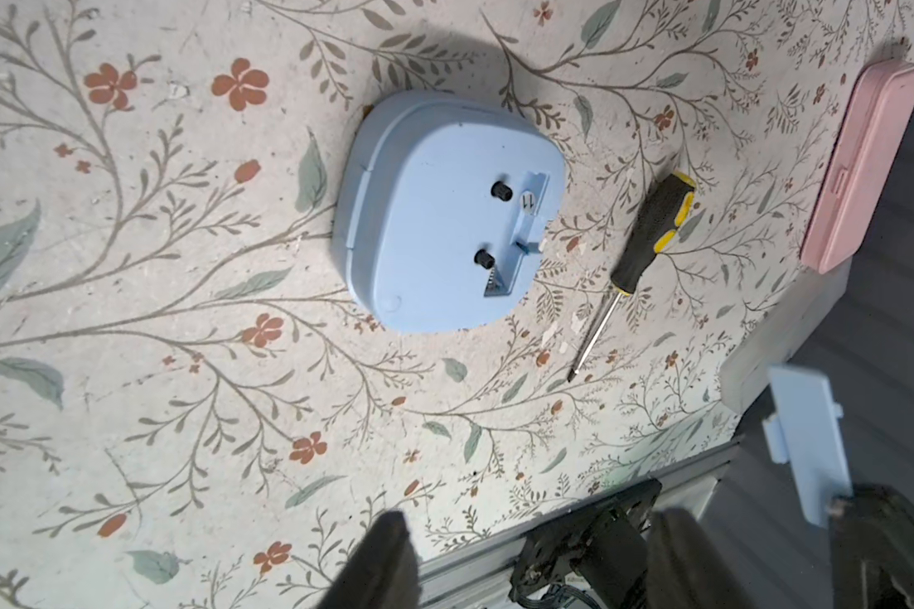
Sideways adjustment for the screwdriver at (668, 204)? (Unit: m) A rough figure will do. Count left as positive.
-0.09
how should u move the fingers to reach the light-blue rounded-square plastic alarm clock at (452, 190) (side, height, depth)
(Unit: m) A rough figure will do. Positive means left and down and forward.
0.03, 0.00, 0.13
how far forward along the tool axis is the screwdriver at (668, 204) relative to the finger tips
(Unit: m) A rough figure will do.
0.26
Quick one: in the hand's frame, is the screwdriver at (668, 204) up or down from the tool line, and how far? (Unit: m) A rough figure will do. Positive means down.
0.06
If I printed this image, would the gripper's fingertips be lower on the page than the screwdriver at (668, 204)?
yes
